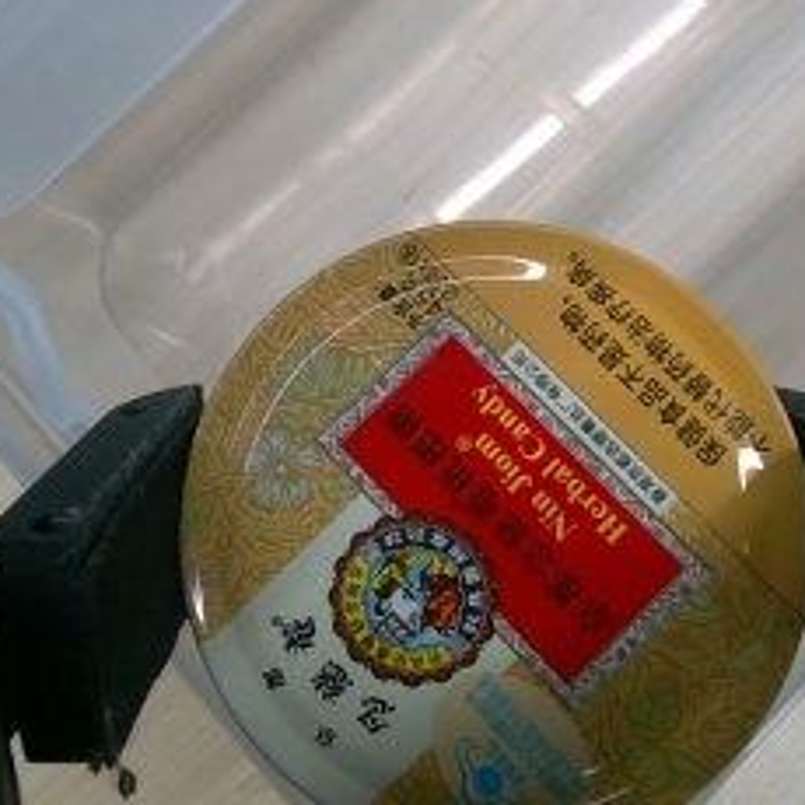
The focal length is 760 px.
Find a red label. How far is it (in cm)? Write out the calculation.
Pixel: (460, 456)
Edges: (392, 391), (627, 626)
Size in the image = sqrt((627 - 392)^2 + (626 - 391)^2) = 332 px
Actual size ≈ 3.4 cm
Distance from the camera = focal length * actual size / size in the image = 760 * 3.4 / 332 = 7.8 cm
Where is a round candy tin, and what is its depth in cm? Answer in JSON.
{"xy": [498, 526], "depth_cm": 7.9}
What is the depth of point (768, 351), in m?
0.206
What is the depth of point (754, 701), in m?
0.078
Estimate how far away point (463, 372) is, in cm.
8.0
